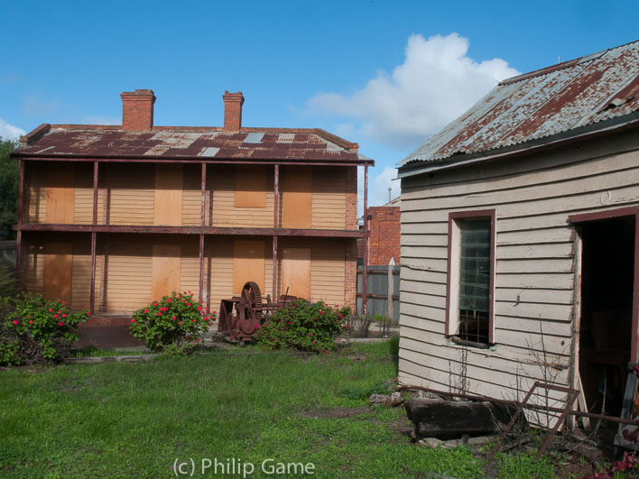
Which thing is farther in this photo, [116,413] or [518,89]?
[518,89]

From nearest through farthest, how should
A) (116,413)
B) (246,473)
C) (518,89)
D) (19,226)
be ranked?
(246,473)
(116,413)
(518,89)
(19,226)

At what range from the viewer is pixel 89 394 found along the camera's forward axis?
7.99 meters

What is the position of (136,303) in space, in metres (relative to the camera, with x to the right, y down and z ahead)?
(-6.27, 2.20, 20.33)

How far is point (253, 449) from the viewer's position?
5.69m

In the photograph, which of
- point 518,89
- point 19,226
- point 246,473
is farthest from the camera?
point 19,226

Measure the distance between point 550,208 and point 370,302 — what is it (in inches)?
544

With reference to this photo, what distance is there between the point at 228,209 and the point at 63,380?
11.8 meters

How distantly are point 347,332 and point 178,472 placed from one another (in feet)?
35.1

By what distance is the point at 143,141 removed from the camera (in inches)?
829

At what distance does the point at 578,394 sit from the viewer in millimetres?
5560

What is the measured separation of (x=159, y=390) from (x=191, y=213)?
12729mm

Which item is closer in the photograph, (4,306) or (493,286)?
(493,286)

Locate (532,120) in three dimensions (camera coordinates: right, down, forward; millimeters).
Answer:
(2583, -1442, 7117)

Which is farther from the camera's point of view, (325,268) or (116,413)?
(325,268)

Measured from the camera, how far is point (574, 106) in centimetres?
664

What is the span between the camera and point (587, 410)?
6.45 m

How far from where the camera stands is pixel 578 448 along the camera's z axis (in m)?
5.43

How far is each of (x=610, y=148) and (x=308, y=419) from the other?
4320 millimetres

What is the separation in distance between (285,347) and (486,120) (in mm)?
6196

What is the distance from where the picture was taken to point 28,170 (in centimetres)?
2050

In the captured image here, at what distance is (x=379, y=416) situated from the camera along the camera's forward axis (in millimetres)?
7055

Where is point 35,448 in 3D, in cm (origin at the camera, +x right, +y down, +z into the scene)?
(-272, 201, 569)
